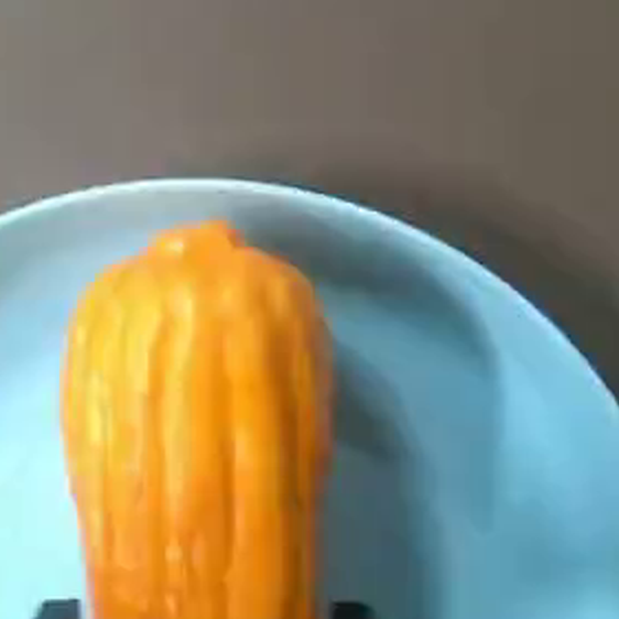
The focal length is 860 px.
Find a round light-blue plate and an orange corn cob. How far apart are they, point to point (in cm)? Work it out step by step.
Round light-blue plate: at (516, 536), depth ≈ 17.1 cm
Orange corn cob: at (201, 468), depth ≈ 12.1 cm
Difference in the image plane ≈ 6.4 cm
Depth difference = 17.1 - 12.1 = 5.0 cm
Straight-line distance = sqrt(difference in the image plane^2 + depth difference^2) = sqrt(6.4^2 + 5.0^2) = 8.1 cm
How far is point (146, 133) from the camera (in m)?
0.162
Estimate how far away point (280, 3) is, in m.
0.159
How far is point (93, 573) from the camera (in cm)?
12.8
